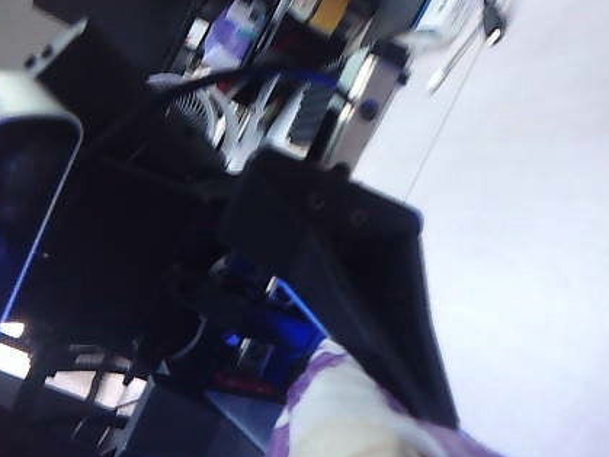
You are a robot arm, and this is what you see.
Distance of the spot at 461,172 from the lens?
The spot at 461,172 has a depth from the camera of 53.3 cm.
Estimate how far the spot at 265,304 lies from the spot at 87,48 in the physical scene.
The vector from the spot at 87,48 to the spot at 265,304 has a length of 10.5 cm.
Find the distance between the spot at 406,271 and the spot at 412,106.
A string stretched from the spot at 406,271 to the spot at 412,106 would measure 56.1 cm.
What distance is the spot at 148,21 from the camera at?
The estimated depth of the spot at 148,21 from the camera is 142.8 cm.
Give me the depth of the spot at 87,48.
Measured from the camera, the spot at 87,48 is 22.5 cm away.
Give me the range from the camera to the spot at 265,304.
Measured from the camera, the spot at 265,304 is 20.4 cm away.
Estimate the true distance between the spot at 148,21 and the spot at 461,172.
The real-world distance between the spot at 148,21 and the spot at 461,172 is approximately 108.0 cm.
